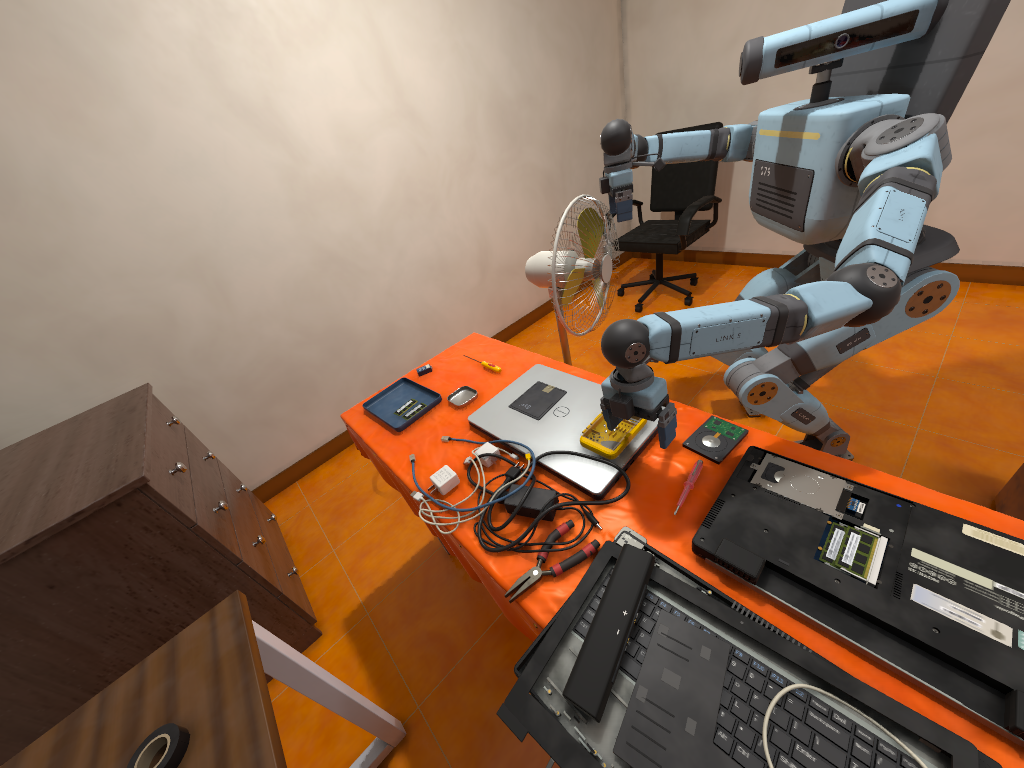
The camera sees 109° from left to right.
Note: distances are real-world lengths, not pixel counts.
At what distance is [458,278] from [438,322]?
1.011 ft

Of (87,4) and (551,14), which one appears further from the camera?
(551,14)

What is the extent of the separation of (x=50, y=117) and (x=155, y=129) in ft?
0.824

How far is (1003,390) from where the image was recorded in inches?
58.32

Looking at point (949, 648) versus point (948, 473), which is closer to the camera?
point (949, 648)

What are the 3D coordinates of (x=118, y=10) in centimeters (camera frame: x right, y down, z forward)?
(-128.4, -121.8, 120.2)

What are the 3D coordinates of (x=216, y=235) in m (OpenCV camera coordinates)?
(-1.222, -0.614, 1.524)

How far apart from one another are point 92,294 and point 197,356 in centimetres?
36.8

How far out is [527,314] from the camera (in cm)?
284.1

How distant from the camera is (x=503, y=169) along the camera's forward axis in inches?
91.69

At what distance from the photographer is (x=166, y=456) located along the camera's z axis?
3.526ft

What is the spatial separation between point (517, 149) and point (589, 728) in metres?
2.704

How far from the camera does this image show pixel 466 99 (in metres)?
2.041

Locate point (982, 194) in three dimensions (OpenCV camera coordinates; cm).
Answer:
(241.3, -97.2, 189.0)

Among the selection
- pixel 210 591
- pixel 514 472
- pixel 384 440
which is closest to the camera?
pixel 514 472

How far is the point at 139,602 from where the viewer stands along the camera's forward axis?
3.041ft

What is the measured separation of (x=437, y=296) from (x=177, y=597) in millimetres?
1769

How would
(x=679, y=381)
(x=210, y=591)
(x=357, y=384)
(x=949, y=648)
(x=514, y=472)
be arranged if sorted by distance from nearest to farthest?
1. (x=949, y=648)
2. (x=514, y=472)
3. (x=210, y=591)
4. (x=679, y=381)
5. (x=357, y=384)

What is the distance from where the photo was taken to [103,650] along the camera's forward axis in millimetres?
907

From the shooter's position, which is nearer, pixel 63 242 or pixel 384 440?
pixel 384 440

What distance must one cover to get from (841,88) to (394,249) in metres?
1.850

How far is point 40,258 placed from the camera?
1.247 m

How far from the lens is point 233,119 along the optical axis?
145.5 cm
